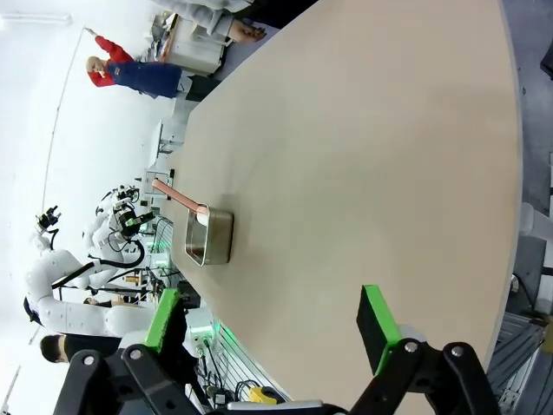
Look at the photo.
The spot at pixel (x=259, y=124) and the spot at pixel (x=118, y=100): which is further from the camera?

spot at pixel (x=118, y=100)

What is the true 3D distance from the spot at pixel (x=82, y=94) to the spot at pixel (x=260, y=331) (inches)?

206.1

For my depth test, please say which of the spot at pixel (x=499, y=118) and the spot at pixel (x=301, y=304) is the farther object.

spot at pixel (x=301, y=304)

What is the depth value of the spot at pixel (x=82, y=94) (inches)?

164.4

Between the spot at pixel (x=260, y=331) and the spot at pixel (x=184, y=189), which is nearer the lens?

spot at pixel (x=260, y=331)

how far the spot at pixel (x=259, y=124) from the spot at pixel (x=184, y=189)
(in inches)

23.7

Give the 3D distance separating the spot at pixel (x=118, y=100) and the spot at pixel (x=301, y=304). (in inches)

207.0

